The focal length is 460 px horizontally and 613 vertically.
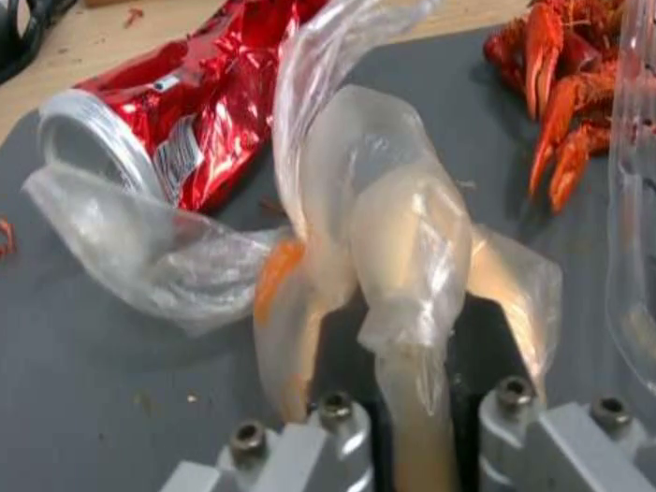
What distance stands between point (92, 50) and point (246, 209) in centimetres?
24.1

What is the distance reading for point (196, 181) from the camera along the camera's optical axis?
0.186 meters

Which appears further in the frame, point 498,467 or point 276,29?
point 276,29

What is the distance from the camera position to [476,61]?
0.269m

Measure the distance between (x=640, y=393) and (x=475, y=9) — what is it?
0.867 feet

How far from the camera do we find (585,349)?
0.444 ft

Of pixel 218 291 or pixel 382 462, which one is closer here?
pixel 382 462

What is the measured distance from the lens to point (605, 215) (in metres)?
0.170

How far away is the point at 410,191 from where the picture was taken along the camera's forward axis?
0.125 metres

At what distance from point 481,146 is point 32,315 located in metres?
0.198

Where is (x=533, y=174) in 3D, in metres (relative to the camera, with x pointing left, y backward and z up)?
(-0.081, -0.172, 0.021)

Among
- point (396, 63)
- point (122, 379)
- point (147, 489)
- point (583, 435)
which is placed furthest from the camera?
point (396, 63)

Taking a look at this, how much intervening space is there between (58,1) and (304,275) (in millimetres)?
395

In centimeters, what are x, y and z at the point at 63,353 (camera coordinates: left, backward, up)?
(9.5, -16.9, -2.9)

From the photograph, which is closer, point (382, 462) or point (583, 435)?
point (583, 435)

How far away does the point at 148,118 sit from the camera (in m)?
0.159

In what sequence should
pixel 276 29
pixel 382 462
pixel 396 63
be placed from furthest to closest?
pixel 396 63, pixel 276 29, pixel 382 462

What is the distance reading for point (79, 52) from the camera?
36.8cm

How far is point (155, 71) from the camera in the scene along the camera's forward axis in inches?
7.14

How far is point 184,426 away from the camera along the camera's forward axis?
0.142 m

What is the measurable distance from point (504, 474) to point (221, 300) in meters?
0.108

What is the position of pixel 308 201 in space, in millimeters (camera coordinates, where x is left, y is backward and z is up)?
(6, -149, 11)

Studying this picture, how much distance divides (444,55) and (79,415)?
23.9 centimetres
